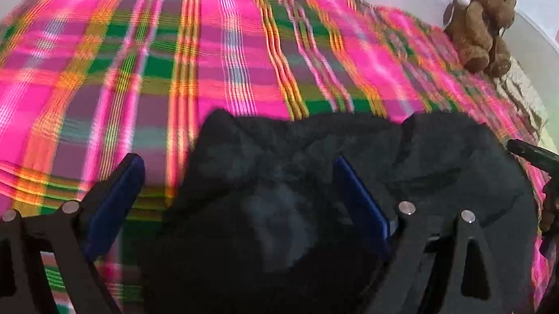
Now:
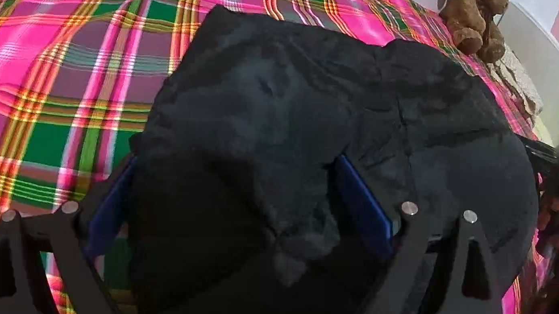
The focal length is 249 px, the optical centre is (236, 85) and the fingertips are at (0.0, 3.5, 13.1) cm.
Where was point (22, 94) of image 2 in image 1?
[21, 173]
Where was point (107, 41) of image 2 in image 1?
[102, 110]
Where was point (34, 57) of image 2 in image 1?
[27, 130]
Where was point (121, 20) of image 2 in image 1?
[116, 82]
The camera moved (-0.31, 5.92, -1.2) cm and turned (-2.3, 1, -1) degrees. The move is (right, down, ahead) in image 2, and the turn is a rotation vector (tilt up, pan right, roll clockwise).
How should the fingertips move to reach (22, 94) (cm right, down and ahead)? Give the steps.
Match in image 1: (21, 173)
Lens distortion: too large to triangulate
Depth ≈ 15.7 cm
Right of the camera ≈ -18.7 cm
Down from the camera ≈ 0.8 cm
From the fingertips = (right, down, depth) - fingertips = (-18.7, 0.8, 15.7) - (0.0, 3.5, 13.1) = (-18.7, -2.7, 2.6) cm
Between the fingers? no
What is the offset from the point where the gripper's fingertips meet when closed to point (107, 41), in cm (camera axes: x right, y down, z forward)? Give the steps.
Match in image 1: (102, 110)
Lens distortion: too large to triangulate
Depth ≈ 23.2 cm
Right of the camera ≈ -13.5 cm
Down from the camera ≈ -4.6 cm
From the fingertips = (right, down, depth) - fingertips = (-13.5, -4.6, 23.2) - (0.0, 3.5, 13.1) = (-13.5, -8.1, 10.1) cm
Between the fingers? no
